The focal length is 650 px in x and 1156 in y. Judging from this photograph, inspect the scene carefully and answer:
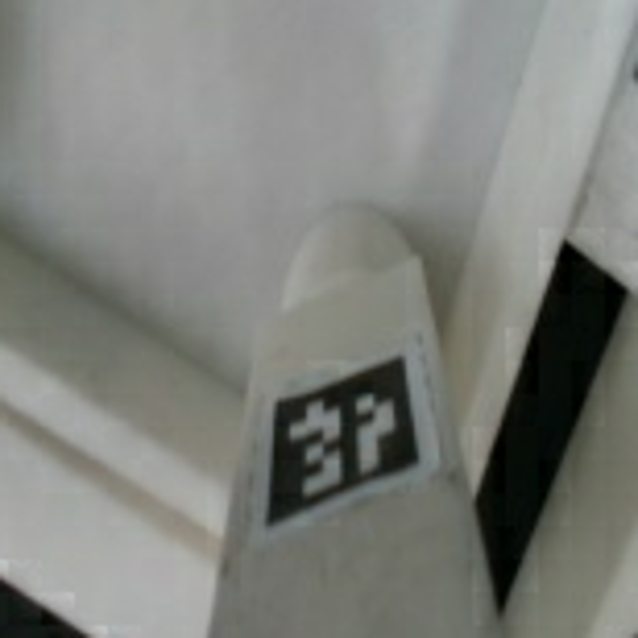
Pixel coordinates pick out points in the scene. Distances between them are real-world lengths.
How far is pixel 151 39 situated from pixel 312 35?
1.33 inches

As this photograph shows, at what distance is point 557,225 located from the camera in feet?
0.386

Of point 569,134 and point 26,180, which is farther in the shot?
point 26,180

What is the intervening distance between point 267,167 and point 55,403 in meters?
0.051

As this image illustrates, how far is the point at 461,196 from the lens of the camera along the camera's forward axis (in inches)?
5.65

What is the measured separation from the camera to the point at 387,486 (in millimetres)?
81

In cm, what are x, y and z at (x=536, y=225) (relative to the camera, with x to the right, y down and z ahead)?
(3.9, -0.9, 11.8)

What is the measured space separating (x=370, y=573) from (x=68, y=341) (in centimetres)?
8.6

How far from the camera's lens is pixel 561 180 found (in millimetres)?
116

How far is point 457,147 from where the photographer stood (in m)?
0.141

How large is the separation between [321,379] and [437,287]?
53 millimetres

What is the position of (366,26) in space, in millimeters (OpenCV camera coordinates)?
(10, -34, 137)

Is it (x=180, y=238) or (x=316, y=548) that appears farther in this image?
(x=180, y=238)

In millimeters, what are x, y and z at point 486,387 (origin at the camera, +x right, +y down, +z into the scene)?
(32, 7, 125)

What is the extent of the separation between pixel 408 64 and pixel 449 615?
0.087m

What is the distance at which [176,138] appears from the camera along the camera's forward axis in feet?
0.467

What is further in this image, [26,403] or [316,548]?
[26,403]

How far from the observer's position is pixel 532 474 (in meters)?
0.161

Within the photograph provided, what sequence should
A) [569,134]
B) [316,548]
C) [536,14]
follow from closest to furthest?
[316,548], [569,134], [536,14]

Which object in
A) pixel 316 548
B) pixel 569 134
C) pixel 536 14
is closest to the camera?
pixel 316 548

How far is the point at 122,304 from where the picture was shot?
15.0cm

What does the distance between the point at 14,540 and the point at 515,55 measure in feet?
0.384

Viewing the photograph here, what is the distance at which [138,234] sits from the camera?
0.481 ft
